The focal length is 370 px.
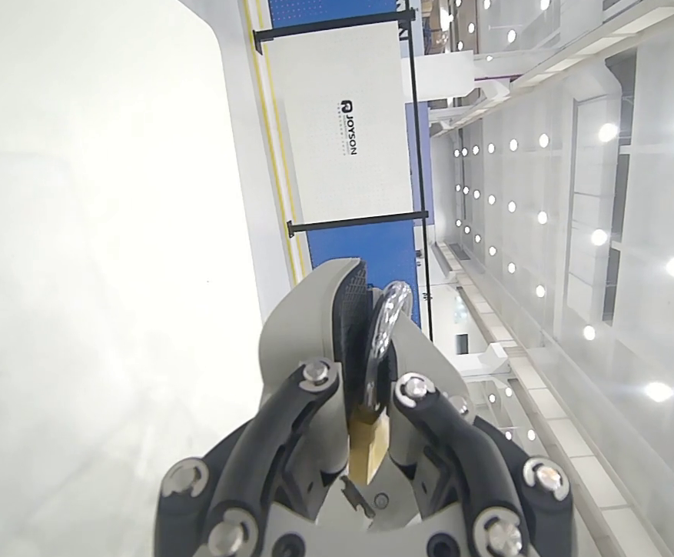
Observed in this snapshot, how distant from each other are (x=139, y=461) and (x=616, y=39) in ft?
16.999

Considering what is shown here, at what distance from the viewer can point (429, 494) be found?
0.271 feet

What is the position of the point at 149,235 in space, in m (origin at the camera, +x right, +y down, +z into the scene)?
(-0.170, -0.039, 0.353)

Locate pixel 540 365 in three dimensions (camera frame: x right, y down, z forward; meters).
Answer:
(3.270, 1.385, 5.517)

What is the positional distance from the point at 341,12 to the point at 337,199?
1.217 m

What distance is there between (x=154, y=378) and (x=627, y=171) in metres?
5.095

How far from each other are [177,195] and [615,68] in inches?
214.16

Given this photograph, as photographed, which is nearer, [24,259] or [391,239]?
[24,259]

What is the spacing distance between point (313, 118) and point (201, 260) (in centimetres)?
257.8

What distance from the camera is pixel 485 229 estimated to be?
285.15 inches

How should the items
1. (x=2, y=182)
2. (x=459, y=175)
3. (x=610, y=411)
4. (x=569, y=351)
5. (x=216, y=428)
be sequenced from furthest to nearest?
1. (x=459, y=175)
2. (x=569, y=351)
3. (x=610, y=411)
4. (x=216, y=428)
5. (x=2, y=182)

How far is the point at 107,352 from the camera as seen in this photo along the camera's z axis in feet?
0.958

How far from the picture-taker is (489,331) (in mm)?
6363

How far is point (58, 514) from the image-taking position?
0.773ft

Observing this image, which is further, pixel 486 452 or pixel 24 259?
pixel 24 259

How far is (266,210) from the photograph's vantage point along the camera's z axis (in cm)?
268.6

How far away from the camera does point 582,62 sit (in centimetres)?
429.7

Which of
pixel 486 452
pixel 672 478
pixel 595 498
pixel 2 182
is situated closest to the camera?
pixel 486 452

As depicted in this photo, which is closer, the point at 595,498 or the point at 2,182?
the point at 2,182

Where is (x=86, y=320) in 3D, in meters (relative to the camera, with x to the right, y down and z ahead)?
(-0.179, 0.030, 0.275)

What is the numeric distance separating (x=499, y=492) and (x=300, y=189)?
301.9 centimetres

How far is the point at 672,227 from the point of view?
10.730 ft

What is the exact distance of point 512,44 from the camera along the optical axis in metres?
5.395
